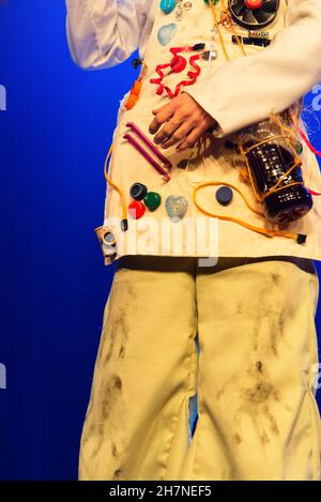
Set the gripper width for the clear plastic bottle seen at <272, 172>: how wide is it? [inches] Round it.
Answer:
4 in
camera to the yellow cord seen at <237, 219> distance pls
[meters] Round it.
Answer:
2.01 m
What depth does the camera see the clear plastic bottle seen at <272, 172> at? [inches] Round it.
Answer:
77 in
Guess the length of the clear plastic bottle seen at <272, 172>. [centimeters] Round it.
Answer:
20 cm
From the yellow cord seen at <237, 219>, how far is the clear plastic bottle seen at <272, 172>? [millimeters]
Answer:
128 mm
